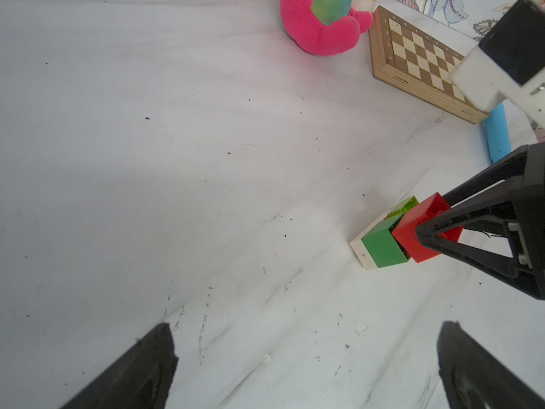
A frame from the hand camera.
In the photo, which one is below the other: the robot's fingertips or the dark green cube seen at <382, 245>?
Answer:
In the photo, the robot's fingertips are below the dark green cube seen at <382, 245>.
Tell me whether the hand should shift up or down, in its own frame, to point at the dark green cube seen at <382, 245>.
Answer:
Move the gripper down.
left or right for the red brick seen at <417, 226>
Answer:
Hmm, right.
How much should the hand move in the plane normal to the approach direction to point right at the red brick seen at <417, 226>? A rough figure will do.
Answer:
It's 8 cm right and 3 cm down in the gripper's frame.
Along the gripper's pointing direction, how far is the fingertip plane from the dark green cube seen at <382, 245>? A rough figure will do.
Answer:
I'd say 13 cm.
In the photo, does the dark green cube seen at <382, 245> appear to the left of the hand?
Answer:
No.
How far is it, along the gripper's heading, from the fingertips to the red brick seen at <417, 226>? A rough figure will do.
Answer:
Something like 10 cm.
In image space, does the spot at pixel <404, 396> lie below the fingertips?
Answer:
Yes.
